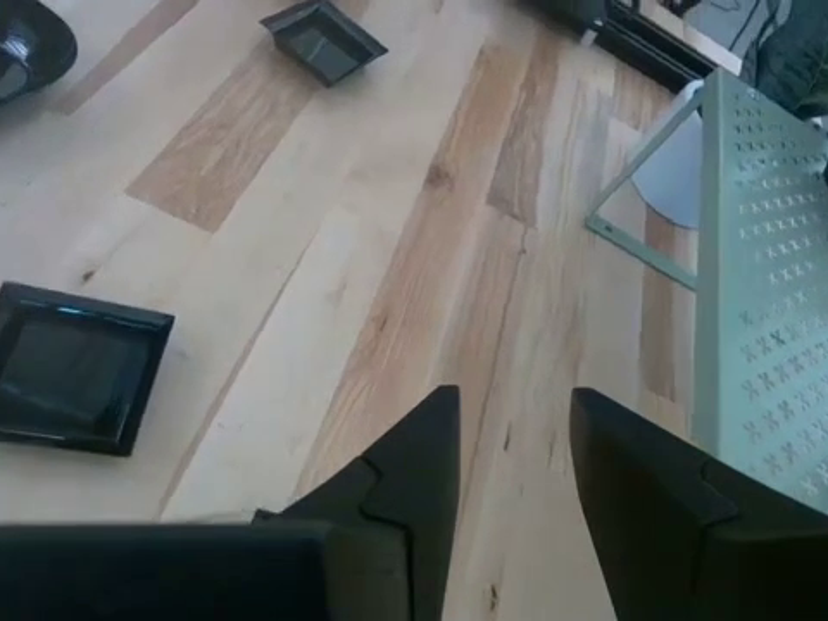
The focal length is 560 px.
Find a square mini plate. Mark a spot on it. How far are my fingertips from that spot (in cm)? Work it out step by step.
Where the fingertips would meet: at (517, 409), depth ≈ 10.9 cm
Square mini plate: at (50, 385), depth ≈ 21.5 cm
Ahead = object depth - fingertip depth = 21.5 - 10.9 = 10.6 cm
Right of the fingertips ≈ -17.0 cm
Down from the fingertips ≈ 0.9 cm
Distance = √(ahead² + right² + down²) = √(10.6² + (-17.0)² + 0.9²) = 20.1 cm
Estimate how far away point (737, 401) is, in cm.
18.4
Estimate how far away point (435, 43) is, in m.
0.45
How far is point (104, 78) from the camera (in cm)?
30.2
